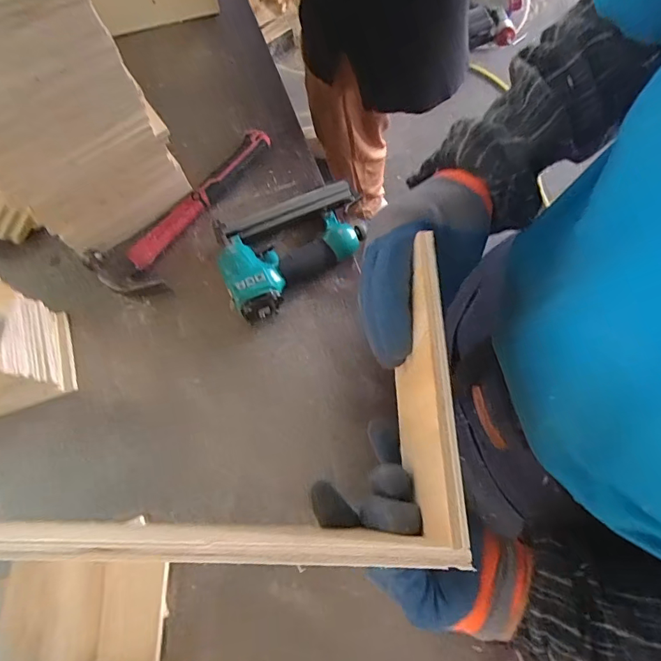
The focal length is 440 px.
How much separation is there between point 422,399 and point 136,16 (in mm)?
974

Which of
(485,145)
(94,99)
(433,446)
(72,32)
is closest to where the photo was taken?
(433,446)

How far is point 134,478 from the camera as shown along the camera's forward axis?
1.795ft

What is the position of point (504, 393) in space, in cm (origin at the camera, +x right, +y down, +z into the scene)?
(14.8, 5.4, 37.3)

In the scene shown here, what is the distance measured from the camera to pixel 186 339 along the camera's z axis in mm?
610

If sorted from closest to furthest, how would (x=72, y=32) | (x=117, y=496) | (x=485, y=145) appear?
(x=485, y=145) < (x=72, y=32) < (x=117, y=496)

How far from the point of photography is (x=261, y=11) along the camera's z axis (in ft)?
5.852

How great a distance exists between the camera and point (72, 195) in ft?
1.794

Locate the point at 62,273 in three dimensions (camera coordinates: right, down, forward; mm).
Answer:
(-401, -85, 656)

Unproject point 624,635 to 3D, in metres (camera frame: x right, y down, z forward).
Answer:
(0.195, 0.202, 0.290)

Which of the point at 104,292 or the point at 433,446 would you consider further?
the point at 104,292

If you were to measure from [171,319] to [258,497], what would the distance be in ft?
0.892

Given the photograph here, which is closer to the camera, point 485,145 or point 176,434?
point 485,145

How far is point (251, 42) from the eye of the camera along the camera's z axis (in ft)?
2.782

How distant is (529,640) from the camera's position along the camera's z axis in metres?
0.312

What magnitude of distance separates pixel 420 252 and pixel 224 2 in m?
0.819

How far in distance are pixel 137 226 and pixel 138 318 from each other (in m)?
0.137

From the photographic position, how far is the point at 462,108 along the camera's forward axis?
1.556m

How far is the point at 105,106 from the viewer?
481 millimetres

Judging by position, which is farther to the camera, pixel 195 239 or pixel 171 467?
pixel 195 239

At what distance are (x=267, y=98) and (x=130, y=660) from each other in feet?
2.866

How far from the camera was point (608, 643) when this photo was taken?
293 millimetres

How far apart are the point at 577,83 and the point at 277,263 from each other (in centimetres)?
38.9
